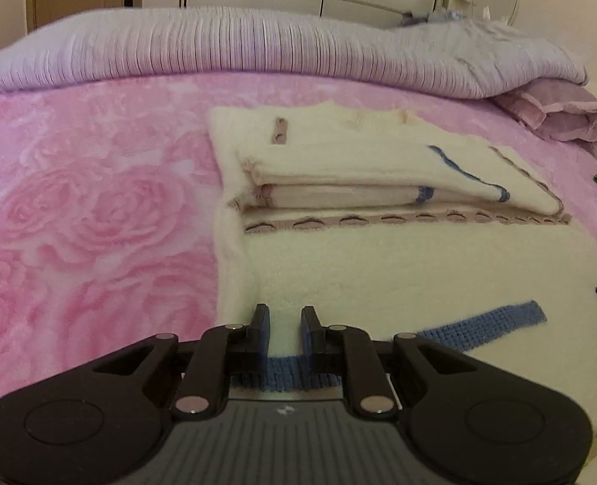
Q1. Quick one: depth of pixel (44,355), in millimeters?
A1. 123

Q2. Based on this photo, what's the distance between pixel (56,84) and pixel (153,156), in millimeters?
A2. 475

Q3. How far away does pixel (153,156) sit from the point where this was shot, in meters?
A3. 0.291

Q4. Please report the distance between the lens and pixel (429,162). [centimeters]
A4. 27.3

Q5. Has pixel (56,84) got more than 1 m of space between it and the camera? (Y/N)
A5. N

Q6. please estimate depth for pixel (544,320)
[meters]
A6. 0.175

